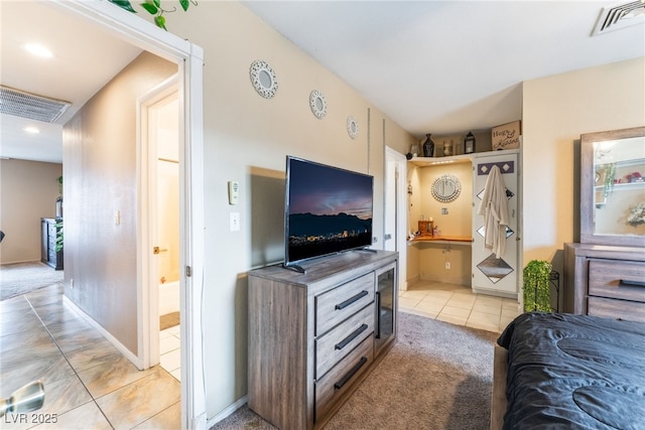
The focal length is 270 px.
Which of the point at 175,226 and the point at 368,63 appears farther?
the point at 175,226

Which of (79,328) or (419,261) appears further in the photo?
(419,261)

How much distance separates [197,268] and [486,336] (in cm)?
274

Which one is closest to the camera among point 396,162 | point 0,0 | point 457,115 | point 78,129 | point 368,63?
point 0,0

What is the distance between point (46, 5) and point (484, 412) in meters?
2.93

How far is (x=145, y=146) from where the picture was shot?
2.01m

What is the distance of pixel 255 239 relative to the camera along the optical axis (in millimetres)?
1810

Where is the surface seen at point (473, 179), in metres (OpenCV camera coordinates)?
(2.25, -0.53, 4.01)

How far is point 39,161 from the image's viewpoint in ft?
20.8

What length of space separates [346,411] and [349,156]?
217cm

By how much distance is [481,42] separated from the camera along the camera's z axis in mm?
2059

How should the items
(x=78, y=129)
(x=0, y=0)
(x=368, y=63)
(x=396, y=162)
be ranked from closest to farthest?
(x=0, y=0) → (x=368, y=63) → (x=78, y=129) → (x=396, y=162)

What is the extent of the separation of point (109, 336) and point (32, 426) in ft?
3.12

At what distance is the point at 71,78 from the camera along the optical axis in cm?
231

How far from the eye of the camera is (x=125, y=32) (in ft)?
4.00

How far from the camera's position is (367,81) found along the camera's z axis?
2.70 meters

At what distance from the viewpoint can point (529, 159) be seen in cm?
264

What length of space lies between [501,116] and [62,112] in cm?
531

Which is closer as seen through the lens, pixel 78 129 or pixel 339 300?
pixel 339 300

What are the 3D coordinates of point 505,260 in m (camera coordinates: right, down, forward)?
(2.61, 0.65, 3.84)

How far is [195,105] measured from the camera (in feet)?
4.76

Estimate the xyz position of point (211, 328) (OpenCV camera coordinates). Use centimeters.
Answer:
(-64, 65, 154)

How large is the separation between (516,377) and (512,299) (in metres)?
3.42
